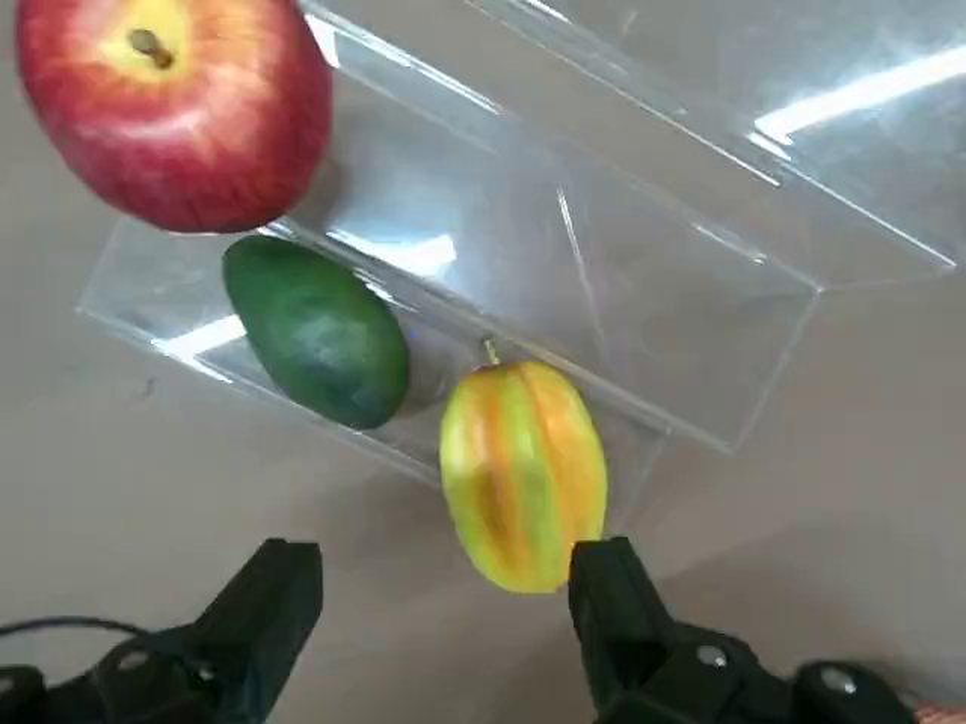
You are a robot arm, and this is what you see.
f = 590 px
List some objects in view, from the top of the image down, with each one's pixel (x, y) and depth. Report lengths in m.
1. clear plastic stepped shelf: [856, 106], 0.329 m
2. red apple: [181, 115], 0.144 m
3. clear plastic stepped shelf: [476, 222], 0.313 m
4. green avocado: [329, 343], 0.229 m

